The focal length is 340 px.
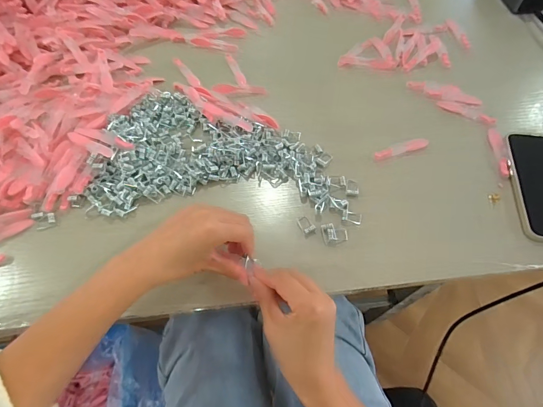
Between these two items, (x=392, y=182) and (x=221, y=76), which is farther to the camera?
(x=221, y=76)

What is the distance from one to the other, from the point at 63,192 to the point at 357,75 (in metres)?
0.437

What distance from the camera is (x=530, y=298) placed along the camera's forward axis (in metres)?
1.020

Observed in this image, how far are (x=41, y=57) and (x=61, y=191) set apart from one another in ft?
0.791

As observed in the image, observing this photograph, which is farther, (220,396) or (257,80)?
(257,80)

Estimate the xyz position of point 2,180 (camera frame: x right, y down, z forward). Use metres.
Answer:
(-0.324, -0.028, 0.405)

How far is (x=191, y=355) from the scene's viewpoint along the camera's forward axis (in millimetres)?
386

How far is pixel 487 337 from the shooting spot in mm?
976

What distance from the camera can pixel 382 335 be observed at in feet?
3.377

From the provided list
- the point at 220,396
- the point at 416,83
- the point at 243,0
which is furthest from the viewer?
the point at 243,0

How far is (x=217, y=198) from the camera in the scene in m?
0.416

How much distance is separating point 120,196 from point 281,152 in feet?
0.669

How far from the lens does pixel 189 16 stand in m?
0.574

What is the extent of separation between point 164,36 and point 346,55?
29.7 cm

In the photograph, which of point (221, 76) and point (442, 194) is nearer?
point (442, 194)

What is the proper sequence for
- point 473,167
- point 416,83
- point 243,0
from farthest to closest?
point 243,0
point 416,83
point 473,167

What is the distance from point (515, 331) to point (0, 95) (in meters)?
1.324

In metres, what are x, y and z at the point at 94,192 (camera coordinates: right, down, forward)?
(-0.217, -0.014, 0.412)

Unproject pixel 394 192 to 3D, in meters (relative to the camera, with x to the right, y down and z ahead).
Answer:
(0.152, -0.014, 0.417)

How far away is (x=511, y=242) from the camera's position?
375mm

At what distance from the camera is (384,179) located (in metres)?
0.419

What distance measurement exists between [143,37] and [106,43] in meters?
0.058

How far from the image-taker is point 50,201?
40.5cm
